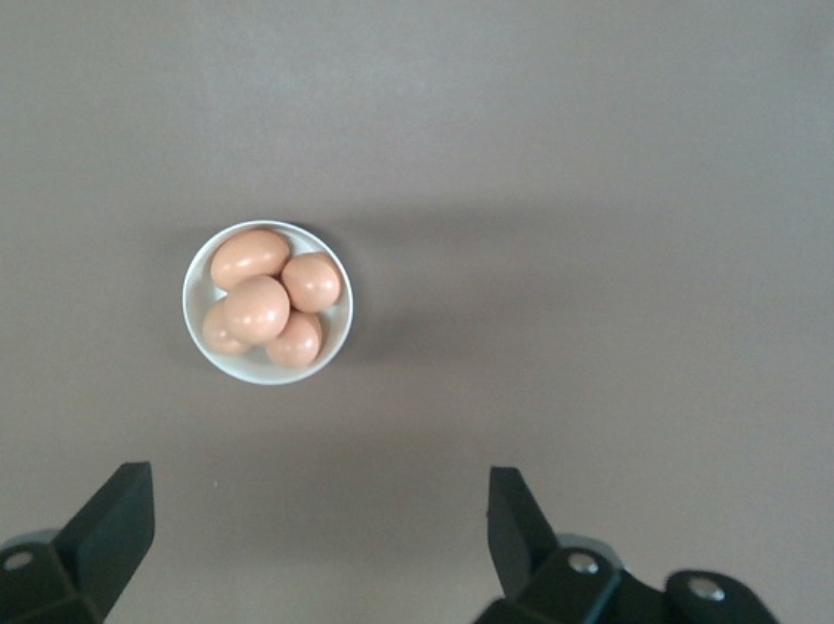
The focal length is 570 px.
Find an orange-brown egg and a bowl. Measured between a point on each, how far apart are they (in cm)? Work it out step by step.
Orange-brown egg: pixel (294, 350), depth: about 39.8 cm
Bowl: pixel (251, 366), depth: about 41.2 cm
Gap in the image plane: about 3.6 cm
Depth gap = 41.2 - 39.8 = 1.4 cm
Straight-line distance = sqrt(gap in the image plane^2 + depth gap^2) = sqrt(3.6^2 + 1.4^2) = 3.9 cm
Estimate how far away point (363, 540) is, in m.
0.488
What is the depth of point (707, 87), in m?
0.406
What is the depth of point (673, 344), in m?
0.449
